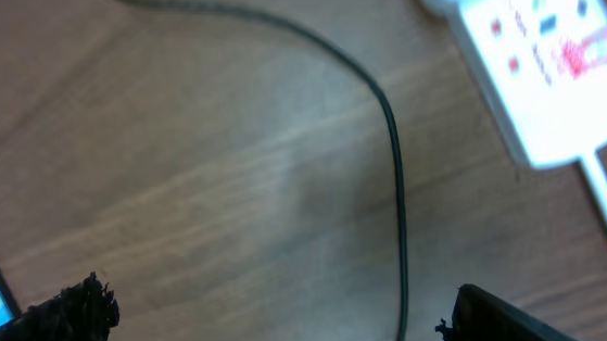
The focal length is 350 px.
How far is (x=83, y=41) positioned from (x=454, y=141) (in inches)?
10.87

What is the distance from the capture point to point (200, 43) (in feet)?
0.802

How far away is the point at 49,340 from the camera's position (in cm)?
6.8

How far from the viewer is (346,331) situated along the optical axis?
0.253 metres

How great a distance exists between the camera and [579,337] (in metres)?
0.230

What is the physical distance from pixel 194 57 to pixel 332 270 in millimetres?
180

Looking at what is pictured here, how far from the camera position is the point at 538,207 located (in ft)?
0.740

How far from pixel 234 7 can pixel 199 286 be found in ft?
0.673

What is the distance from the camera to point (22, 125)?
27.3 centimetres

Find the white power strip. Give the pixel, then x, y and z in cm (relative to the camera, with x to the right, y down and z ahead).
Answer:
(548,66), at (13.0, -5.5, 19.2)

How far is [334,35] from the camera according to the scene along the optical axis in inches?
9.11

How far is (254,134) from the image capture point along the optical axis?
0.808ft

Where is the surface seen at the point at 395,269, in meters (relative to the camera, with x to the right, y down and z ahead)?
(0.063, 0.068, 0.243)

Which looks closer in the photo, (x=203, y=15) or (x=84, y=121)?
(x=203, y=15)

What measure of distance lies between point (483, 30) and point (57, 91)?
0.985ft

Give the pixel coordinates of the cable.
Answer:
(401, 197)

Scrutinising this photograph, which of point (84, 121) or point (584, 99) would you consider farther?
point (84, 121)

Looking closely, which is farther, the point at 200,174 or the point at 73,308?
the point at 200,174

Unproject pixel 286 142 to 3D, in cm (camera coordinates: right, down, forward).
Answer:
(-1.2, -1.9, 24.4)
